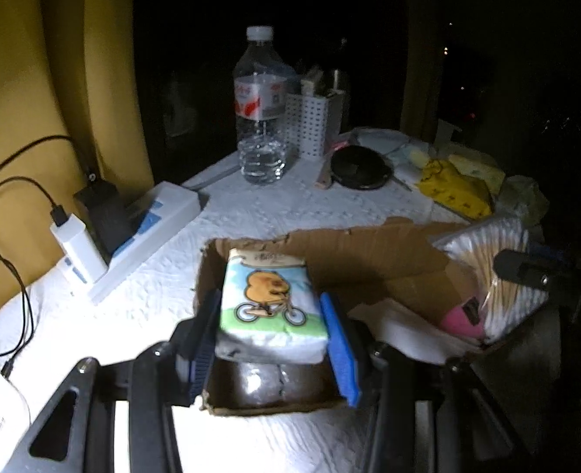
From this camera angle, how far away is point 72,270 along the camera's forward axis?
0.682 ft

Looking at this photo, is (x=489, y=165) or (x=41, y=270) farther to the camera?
(x=489, y=165)

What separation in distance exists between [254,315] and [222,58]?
0.463 meters

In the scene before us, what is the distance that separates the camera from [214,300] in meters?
0.108

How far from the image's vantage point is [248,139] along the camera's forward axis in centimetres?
33.9

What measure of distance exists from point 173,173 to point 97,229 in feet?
0.684

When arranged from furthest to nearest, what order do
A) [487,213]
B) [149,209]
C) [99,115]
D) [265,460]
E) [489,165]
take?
1. [489,165]
2. [487,213]
3. [149,209]
4. [99,115]
5. [265,460]

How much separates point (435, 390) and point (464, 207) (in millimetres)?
366

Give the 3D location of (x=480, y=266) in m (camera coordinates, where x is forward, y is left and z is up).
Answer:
(0.137, -0.121, -0.020)

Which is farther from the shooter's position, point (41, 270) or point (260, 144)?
point (260, 144)

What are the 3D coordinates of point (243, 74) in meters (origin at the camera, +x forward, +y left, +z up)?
(0.278, 0.054, 0.197)

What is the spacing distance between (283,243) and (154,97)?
284mm

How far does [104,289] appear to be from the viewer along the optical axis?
21.5 centimetres

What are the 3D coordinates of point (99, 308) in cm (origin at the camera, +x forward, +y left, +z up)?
(20.8, 18.7, -7.3)

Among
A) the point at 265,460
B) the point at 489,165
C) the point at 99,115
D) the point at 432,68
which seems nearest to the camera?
the point at 265,460

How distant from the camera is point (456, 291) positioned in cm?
25.5

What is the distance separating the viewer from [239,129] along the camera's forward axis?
1.102 feet

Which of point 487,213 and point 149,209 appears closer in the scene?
point 149,209

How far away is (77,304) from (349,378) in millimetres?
271

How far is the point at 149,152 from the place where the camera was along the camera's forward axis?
0.323 meters

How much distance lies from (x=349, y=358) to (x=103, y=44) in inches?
10.88

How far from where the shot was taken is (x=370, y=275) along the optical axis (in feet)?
0.834

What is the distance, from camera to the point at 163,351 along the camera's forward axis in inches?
2.88
